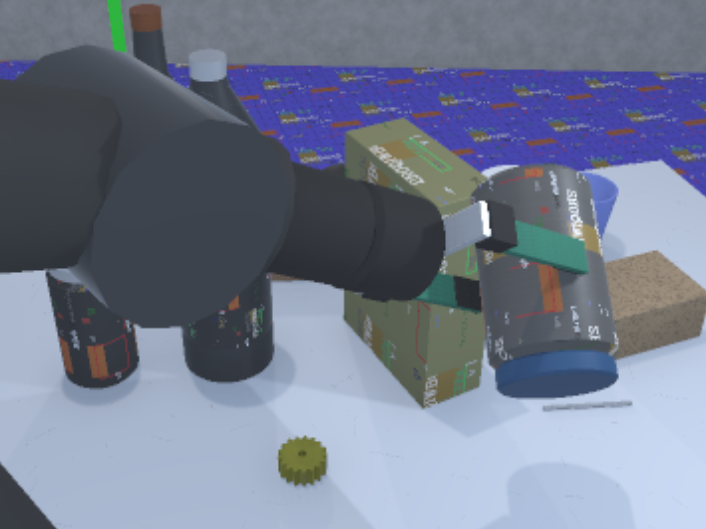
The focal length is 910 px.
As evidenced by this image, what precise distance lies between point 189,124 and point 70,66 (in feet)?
0.304

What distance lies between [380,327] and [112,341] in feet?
0.817

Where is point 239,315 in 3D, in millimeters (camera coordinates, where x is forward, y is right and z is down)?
(831, -103, 45)

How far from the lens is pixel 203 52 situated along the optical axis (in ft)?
2.415

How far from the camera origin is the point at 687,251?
106.7cm

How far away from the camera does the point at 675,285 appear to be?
0.919 m

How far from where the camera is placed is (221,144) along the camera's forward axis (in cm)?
40.7

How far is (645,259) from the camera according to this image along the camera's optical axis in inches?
37.62

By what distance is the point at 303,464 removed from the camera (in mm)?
768

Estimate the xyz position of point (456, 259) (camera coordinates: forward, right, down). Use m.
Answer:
(0.764, 0.086, -0.005)

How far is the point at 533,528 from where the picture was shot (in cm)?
74.0

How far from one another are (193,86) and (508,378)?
345mm

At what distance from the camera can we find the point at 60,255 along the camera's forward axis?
383 millimetres

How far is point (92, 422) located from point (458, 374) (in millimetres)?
333

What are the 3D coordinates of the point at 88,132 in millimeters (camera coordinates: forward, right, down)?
(376, -110, -55)

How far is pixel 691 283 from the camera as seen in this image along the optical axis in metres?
0.922
